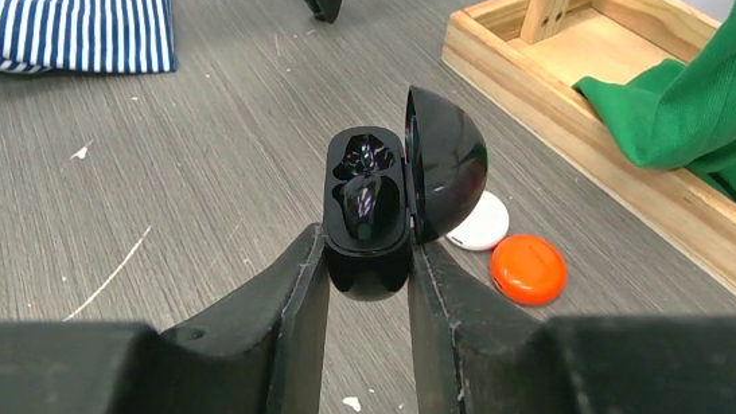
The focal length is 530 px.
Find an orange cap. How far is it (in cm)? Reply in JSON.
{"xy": [528, 269], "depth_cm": 34.1}
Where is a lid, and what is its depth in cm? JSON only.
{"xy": [444, 144], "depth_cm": 11.6}
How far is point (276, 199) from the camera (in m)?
0.39
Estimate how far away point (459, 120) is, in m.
0.12
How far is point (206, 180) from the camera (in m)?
0.39
